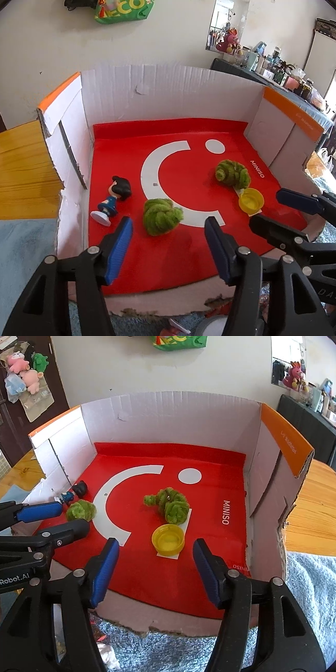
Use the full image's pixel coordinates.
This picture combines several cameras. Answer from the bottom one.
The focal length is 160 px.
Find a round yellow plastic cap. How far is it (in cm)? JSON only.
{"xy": [168, 540], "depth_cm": 14.8}
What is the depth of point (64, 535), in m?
0.113
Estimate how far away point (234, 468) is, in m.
0.211
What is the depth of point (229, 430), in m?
0.179
